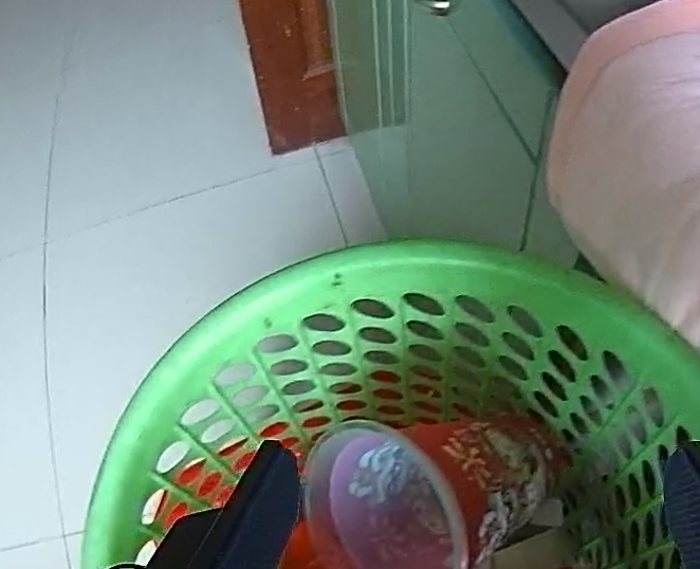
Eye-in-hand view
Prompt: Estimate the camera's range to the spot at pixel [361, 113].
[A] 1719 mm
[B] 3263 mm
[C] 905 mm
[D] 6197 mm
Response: [C] 905 mm

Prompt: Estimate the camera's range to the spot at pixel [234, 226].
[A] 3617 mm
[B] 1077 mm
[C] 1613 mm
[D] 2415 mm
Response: [B] 1077 mm

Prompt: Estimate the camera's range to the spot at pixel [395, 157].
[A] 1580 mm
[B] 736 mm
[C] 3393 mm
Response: [B] 736 mm

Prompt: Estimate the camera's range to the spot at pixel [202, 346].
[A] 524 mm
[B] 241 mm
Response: [B] 241 mm

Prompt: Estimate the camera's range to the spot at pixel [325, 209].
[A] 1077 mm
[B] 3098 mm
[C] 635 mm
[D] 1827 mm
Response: [A] 1077 mm

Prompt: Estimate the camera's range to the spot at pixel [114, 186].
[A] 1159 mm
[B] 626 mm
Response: [A] 1159 mm

